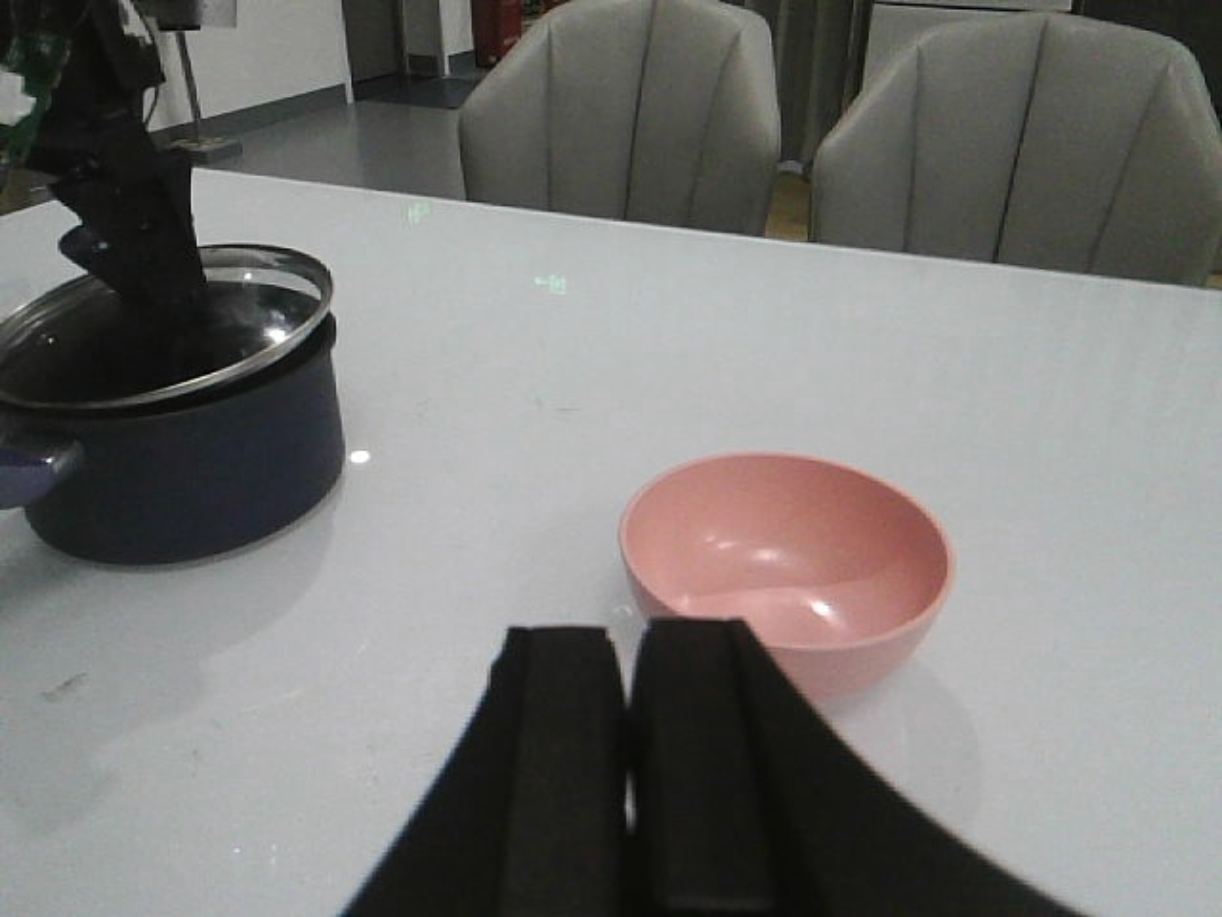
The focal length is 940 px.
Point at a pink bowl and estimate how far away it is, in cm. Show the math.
Position in the image: (799, 545)
Opposite edges: (646, 487), (925, 631)
Size in the image = sqrt((925 - 646)^2 + (631 - 487)^2) = 314 px
True size ≈ 13.5 cm
Depth = focal length * true size / size in the image = 940 * 13.5 / 314 = 40.4 cm
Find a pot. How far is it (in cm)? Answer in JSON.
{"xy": [163, 440], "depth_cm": 42.1}
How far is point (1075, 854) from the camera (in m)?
0.327
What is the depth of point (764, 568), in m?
0.438
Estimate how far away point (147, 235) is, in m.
0.428
